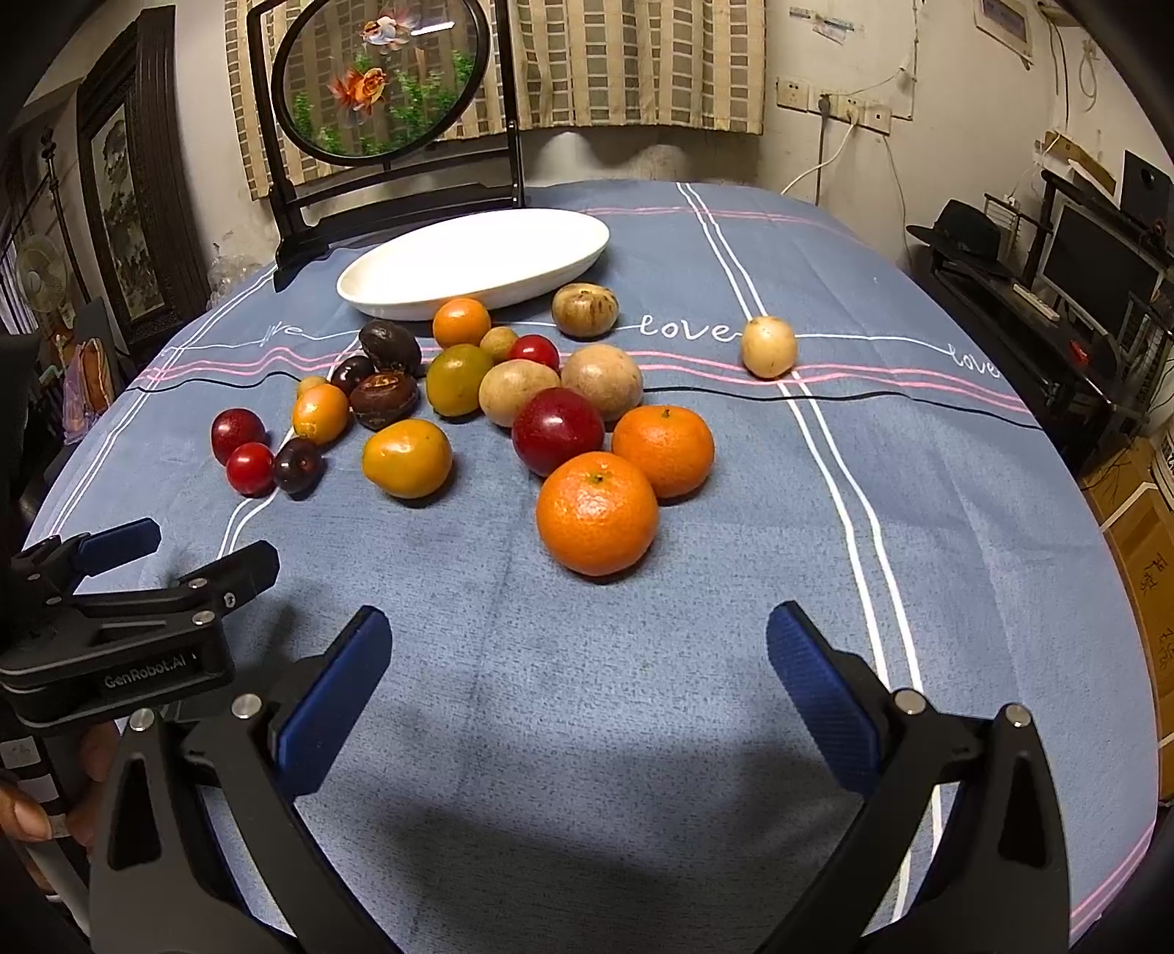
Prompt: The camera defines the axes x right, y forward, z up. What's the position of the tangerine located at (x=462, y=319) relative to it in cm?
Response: (-7.7, 27.2, 10.3)

